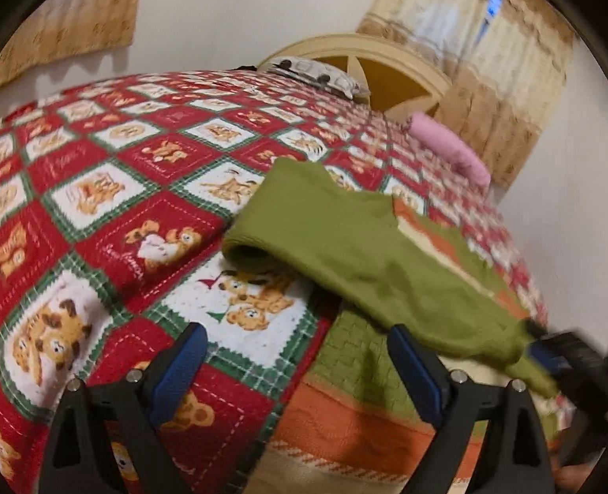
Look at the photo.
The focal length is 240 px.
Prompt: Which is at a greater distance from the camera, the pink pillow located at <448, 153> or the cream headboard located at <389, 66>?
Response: the cream headboard

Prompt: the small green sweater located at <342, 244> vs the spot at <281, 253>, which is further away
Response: the small green sweater located at <342, 244>

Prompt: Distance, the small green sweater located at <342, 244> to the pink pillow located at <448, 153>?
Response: 115.1 centimetres

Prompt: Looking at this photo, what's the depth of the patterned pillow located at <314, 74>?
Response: 109.6 centimetres

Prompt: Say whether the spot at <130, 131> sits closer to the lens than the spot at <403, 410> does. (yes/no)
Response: no

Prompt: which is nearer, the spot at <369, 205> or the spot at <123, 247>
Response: the spot at <123, 247>

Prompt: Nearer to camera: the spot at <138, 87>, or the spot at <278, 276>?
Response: the spot at <278, 276>

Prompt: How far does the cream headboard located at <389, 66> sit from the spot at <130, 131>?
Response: 159.7 centimetres

